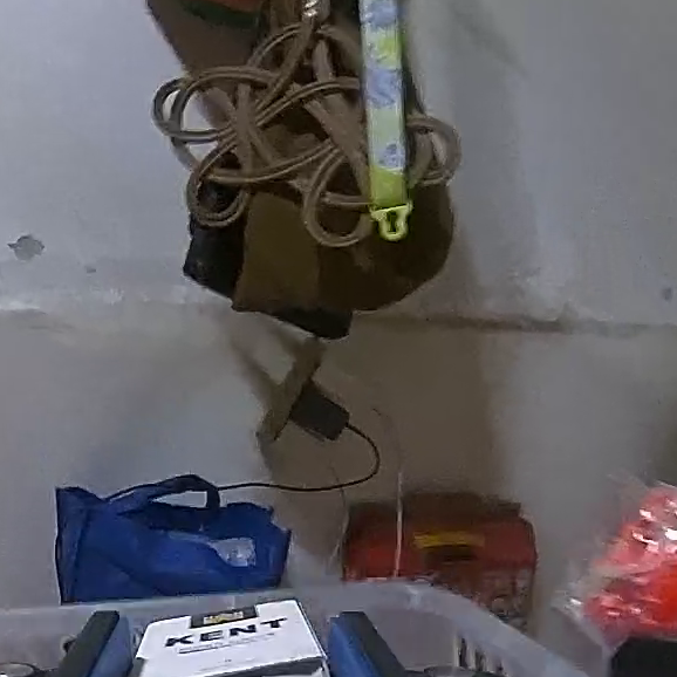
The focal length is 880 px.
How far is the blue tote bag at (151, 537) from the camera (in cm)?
102.9
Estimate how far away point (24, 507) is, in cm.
103.6
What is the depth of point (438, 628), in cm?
40.9
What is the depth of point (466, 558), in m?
1.122
